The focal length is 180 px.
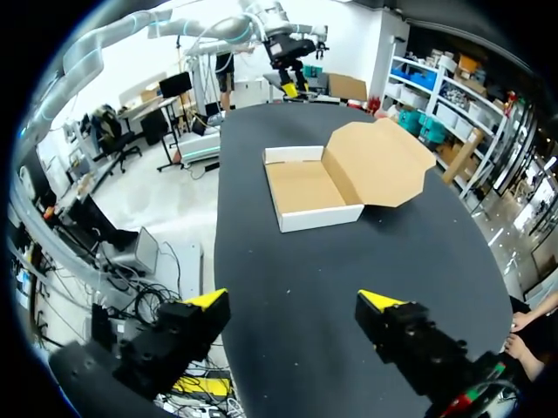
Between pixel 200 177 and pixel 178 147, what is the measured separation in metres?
0.41

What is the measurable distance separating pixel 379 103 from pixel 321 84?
2486 millimetres

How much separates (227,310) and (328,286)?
0.582ft

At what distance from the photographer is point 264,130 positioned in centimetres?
54.6

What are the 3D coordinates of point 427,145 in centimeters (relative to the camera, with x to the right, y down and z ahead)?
(191.2, -109.5, 187.5)

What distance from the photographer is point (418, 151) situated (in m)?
0.28

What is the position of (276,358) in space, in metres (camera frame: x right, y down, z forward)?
(-0.019, 0.171, 0.185)

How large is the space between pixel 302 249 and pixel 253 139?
0.39m

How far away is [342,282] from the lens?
253mm

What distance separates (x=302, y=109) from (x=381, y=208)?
0.62 meters

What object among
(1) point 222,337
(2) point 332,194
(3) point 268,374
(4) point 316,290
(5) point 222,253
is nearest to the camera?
(3) point 268,374

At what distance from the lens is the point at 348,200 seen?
0.34 m

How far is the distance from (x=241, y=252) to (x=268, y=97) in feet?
9.34

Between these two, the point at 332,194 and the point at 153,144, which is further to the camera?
the point at 153,144

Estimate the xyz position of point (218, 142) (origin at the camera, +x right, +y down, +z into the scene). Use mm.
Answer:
(-697, -770, 1512)

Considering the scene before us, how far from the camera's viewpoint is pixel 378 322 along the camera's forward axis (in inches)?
2.87

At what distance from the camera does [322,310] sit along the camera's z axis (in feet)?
0.75

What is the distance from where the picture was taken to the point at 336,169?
1.210 ft

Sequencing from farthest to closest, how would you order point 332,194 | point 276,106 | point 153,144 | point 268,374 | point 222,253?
1. point 153,144
2. point 276,106
3. point 332,194
4. point 222,253
5. point 268,374

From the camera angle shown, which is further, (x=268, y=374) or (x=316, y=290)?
(x=316, y=290)

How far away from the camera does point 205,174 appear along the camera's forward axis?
5.159 feet

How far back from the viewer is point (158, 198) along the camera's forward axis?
136.6 cm

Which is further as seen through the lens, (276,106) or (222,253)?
(276,106)
